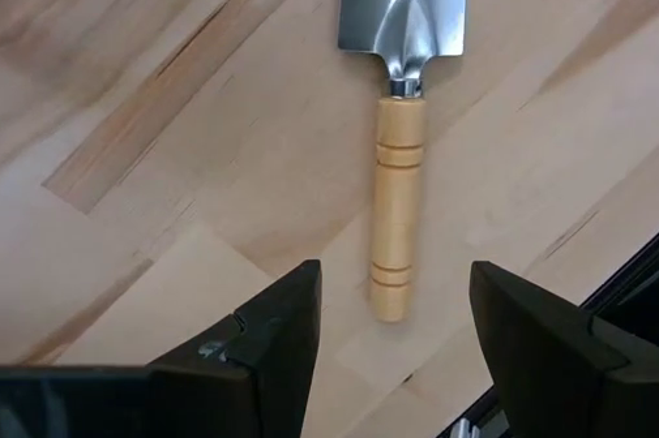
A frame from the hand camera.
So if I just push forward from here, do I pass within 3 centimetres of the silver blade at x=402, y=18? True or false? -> false
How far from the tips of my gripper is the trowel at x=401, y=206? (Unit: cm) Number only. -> 5.9
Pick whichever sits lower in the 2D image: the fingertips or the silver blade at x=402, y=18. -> the fingertips
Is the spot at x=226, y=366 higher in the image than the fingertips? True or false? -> false
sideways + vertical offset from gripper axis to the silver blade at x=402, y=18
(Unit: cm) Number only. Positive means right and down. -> (0.5, -6.7)
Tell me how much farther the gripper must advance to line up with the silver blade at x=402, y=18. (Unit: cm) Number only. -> 5.9
